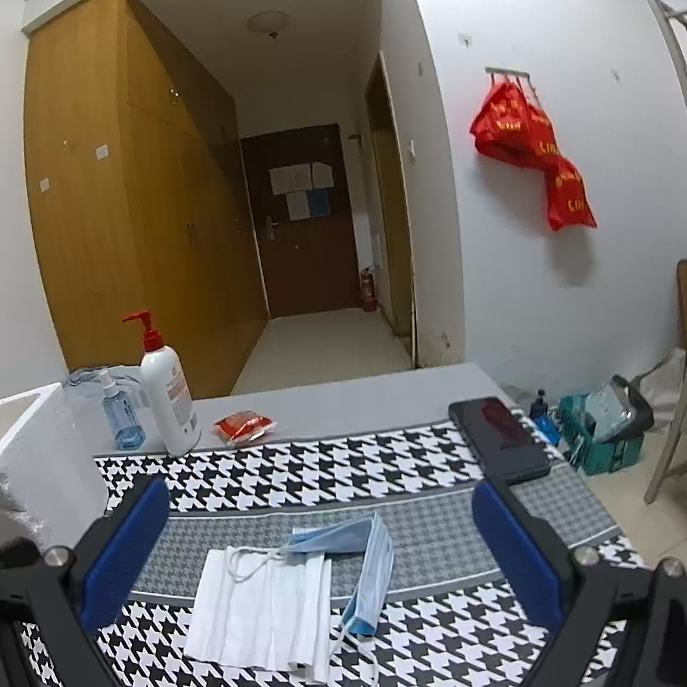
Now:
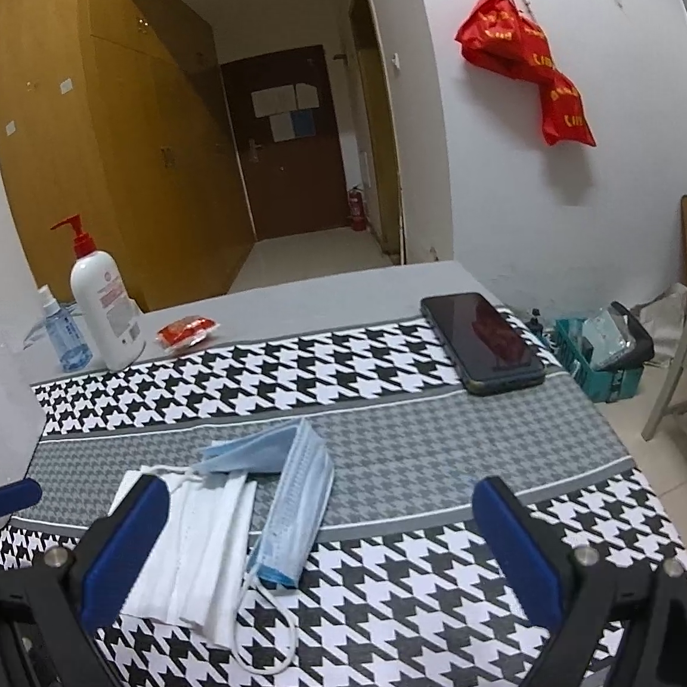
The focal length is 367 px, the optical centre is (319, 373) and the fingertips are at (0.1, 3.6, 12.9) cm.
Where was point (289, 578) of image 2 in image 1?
[373, 628]
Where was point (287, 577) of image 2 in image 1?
[372, 627]
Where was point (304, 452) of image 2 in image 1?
[378, 537]
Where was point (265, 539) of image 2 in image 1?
[358, 600]
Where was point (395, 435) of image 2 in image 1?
[436, 521]
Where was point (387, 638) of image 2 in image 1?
[443, 665]
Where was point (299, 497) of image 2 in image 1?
[376, 570]
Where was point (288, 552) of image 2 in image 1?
[372, 609]
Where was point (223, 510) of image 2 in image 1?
[310, 582]
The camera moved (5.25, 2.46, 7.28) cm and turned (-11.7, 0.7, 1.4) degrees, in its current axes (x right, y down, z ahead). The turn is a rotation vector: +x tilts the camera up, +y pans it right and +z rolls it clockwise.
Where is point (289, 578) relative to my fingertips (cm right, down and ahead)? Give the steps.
Same point in image 1: (373, 628)
Lens distortion: too large to triangulate
Estimated depth ≈ 16.9 cm
Right of the camera ≈ -1.6 cm
Down from the camera ≈ 10.7 cm
Offset = (right, down, depth) - fingertips = (-1.6, 10.7, 16.9) - (0.1, 3.6, 12.9) = (-1.7, 7.1, 4.0) cm
Between the fingers? no
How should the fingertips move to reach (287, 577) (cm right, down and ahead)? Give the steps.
Same point in image 1: (372, 627)
Lens distortion: too large to triangulate
Estimated depth ≈ 16.9 cm
Right of the camera ≈ -1.7 cm
Down from the camera ≈ 10.6 cm
Offset = (right, down, depth) - fingertips = (-1.7, 10.6, 16.9) - (0.1, 3.6, 12.9) = (-1.8, 7.0, 4.0) cm
Between the fingers? no
